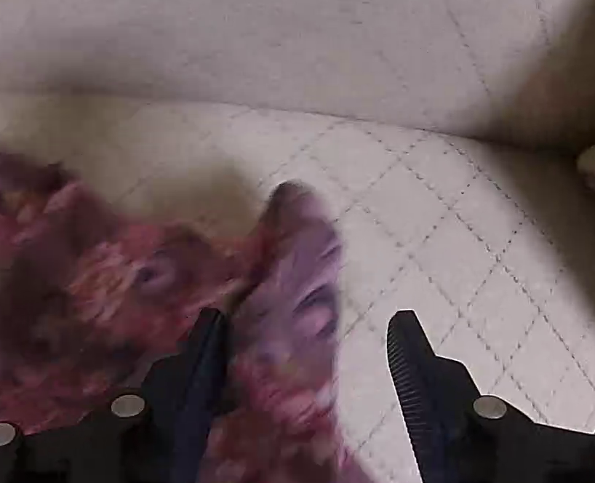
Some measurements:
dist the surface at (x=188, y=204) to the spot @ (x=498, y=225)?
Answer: about 0.147 meters
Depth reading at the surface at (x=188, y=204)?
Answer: about 0.181 meters
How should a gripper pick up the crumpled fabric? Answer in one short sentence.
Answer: Pinch a raised fold gently and lift it slowly so it doesn't snag.
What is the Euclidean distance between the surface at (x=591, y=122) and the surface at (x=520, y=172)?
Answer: about 0.049 meters
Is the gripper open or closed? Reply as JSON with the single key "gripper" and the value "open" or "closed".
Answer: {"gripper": "open"}
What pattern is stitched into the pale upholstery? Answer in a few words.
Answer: A diamond grid
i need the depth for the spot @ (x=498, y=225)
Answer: about 0.207 meters
